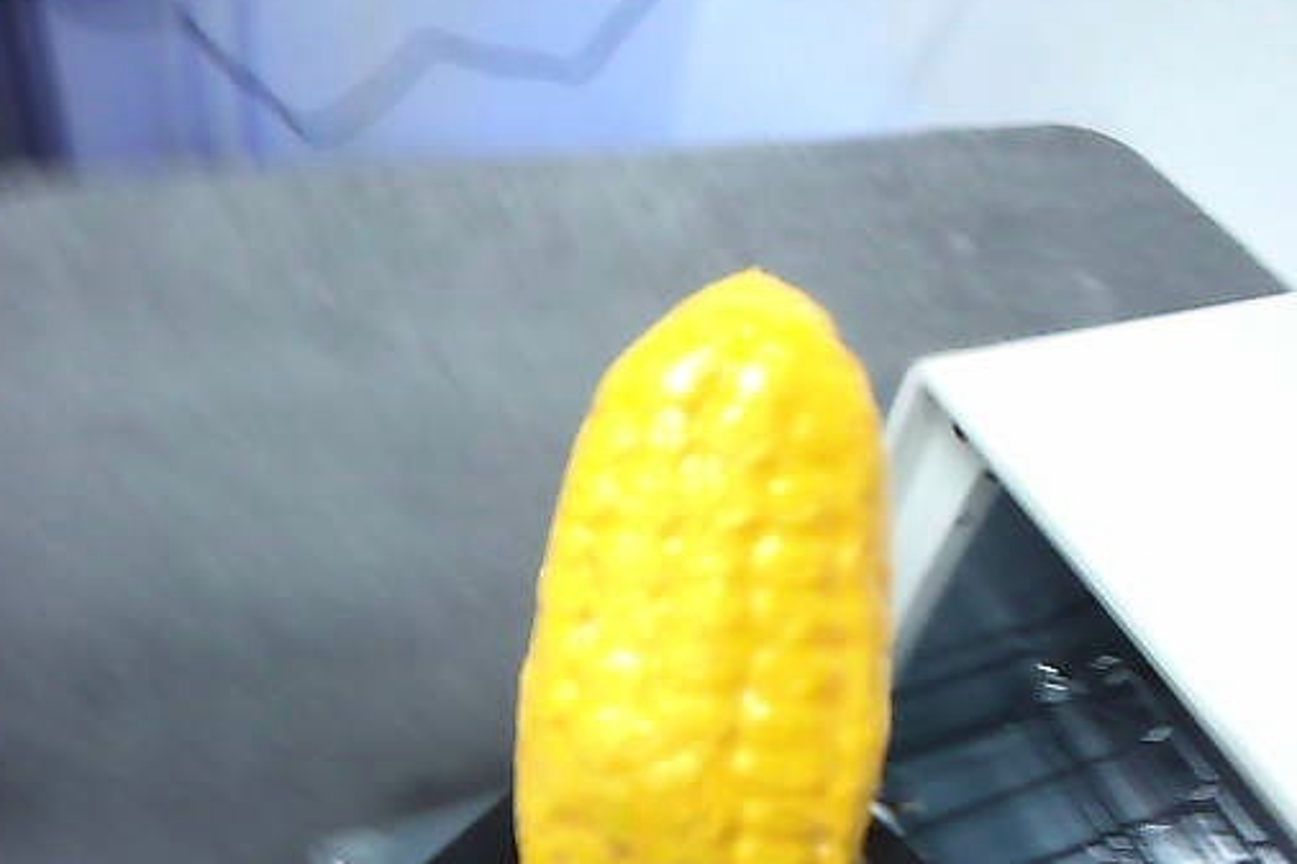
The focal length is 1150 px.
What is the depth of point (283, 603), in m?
0.455
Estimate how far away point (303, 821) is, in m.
0.398
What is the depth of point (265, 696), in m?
0.427
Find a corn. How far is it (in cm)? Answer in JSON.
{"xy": [703, 688], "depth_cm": 9.5}
